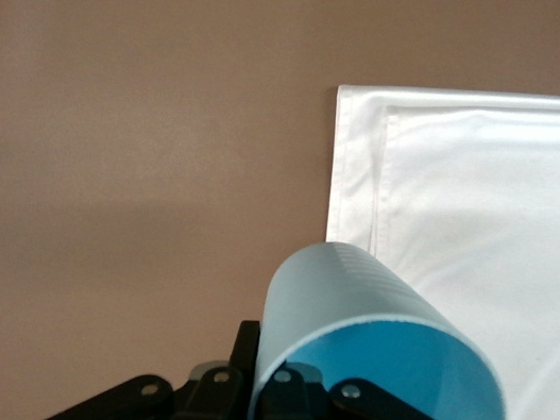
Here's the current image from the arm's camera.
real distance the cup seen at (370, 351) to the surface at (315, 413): 7cm
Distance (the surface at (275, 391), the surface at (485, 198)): 32cm
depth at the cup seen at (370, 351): 18cm
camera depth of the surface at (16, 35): 37cm
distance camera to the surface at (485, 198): 37cm
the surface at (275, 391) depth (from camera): 11cm
